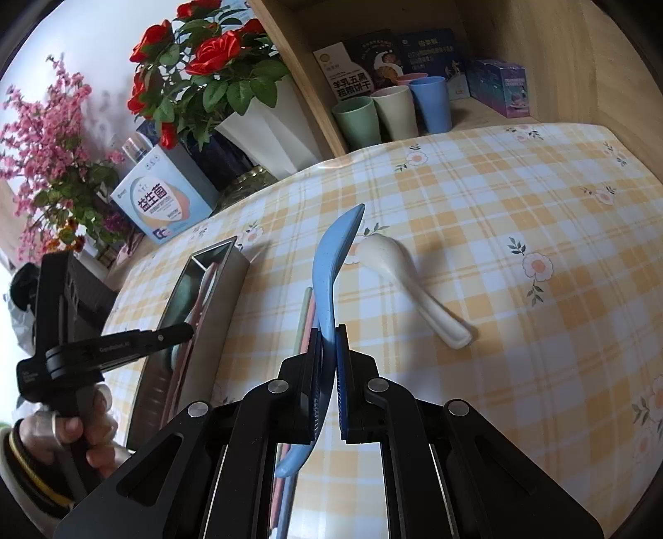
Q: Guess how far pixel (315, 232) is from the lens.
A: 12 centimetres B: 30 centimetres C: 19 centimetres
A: B
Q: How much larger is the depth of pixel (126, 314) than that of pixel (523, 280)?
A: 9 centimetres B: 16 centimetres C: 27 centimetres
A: C
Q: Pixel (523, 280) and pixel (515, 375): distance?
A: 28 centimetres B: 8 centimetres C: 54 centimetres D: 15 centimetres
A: B
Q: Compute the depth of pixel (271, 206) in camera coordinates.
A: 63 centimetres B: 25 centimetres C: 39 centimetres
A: C
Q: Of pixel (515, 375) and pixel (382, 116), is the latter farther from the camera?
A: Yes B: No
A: A
